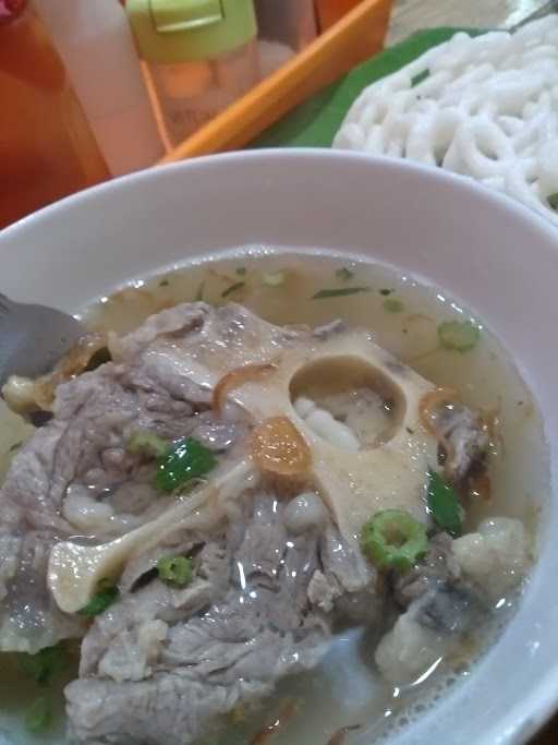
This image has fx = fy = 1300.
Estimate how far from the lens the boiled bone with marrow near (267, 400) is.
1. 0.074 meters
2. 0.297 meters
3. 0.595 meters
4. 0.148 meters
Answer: 2
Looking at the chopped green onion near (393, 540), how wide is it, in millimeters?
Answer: 14 millimeters
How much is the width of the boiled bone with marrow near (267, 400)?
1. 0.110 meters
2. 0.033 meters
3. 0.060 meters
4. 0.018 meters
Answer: 3
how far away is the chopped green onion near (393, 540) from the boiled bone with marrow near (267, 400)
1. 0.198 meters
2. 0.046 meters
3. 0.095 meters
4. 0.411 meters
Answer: 2
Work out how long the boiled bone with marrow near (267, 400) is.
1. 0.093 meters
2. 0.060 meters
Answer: 1
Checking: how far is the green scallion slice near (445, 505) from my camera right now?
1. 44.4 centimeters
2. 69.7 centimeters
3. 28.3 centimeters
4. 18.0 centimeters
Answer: 3
